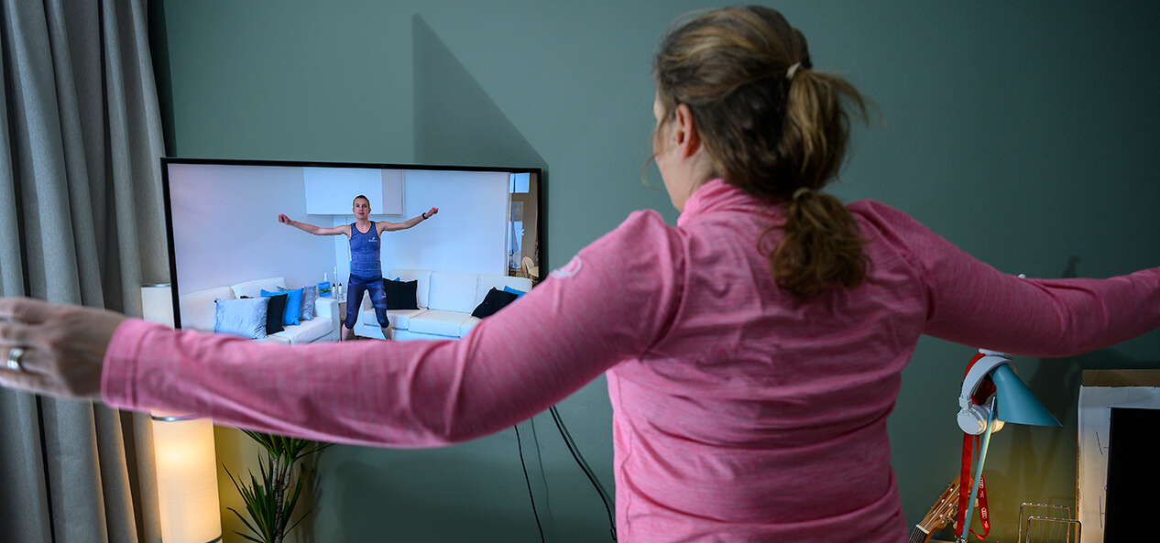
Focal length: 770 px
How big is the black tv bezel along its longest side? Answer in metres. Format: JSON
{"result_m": 1.0}
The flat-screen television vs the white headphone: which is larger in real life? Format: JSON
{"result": "flat-screen television"}
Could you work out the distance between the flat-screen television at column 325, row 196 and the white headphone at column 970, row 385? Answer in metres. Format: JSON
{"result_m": 1.5}
